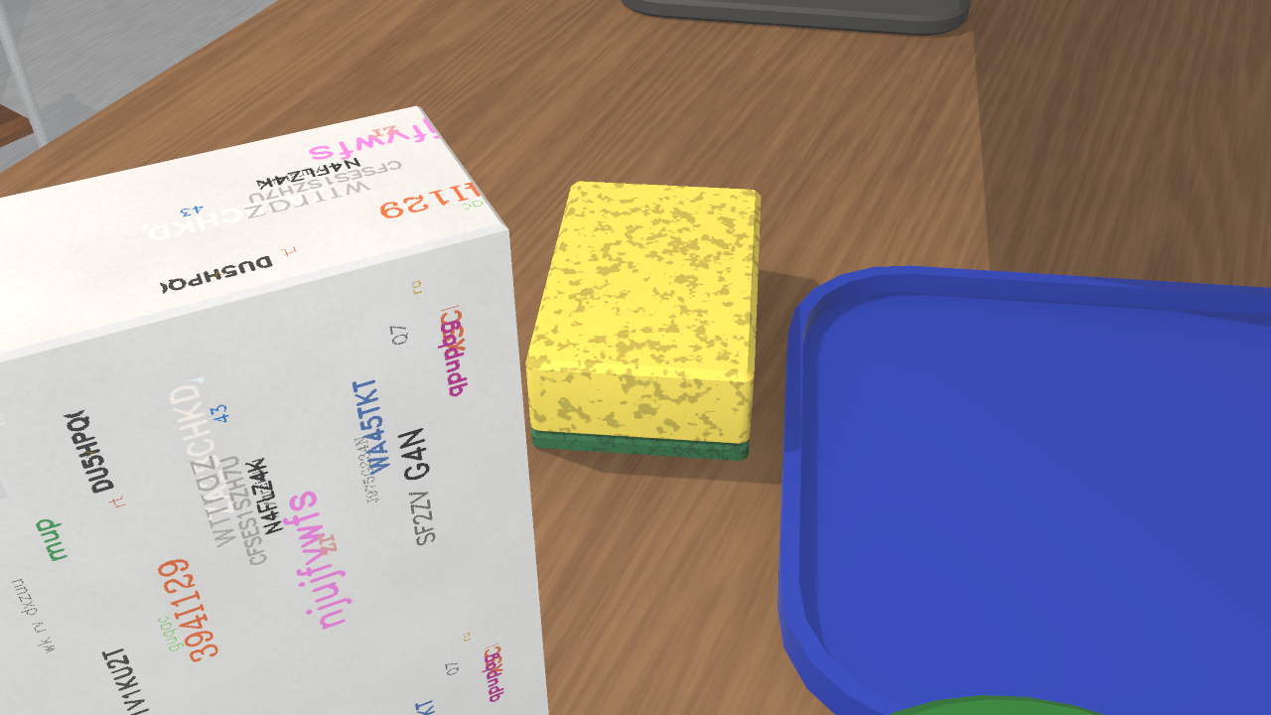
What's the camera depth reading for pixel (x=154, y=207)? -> 17.6 centimeters
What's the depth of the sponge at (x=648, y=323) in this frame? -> 36.4 centimeters
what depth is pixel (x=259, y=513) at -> 18.3 centimeters
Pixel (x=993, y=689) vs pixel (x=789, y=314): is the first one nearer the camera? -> yes
